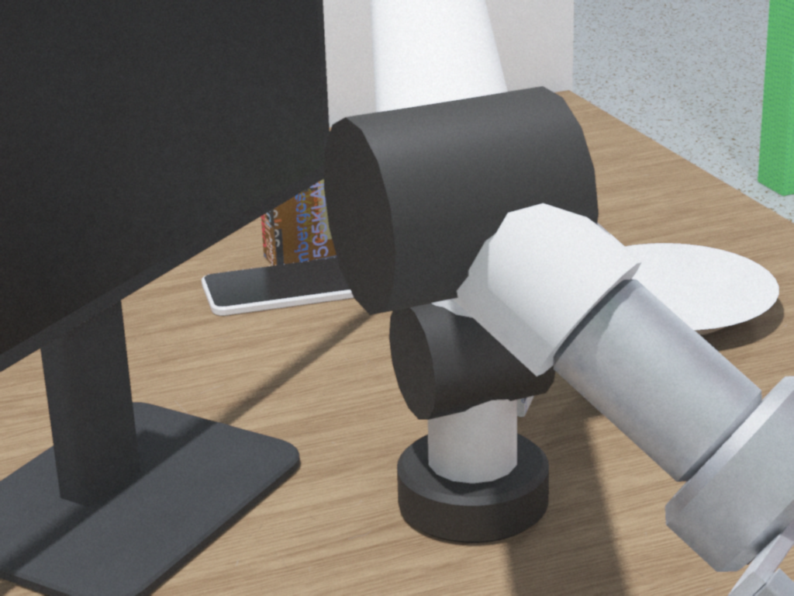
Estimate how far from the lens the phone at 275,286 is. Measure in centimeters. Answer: The depth is 142.0 centimetres.
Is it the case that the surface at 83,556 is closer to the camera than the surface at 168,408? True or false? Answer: true
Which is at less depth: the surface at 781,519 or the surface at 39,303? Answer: Closer: the surface at 781,519
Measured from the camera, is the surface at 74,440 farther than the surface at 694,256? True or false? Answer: false
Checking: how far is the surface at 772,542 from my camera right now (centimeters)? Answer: Its depth is about 57.4 centimetres.
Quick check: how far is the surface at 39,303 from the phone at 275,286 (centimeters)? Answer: Roughly 43.5 centimetres.
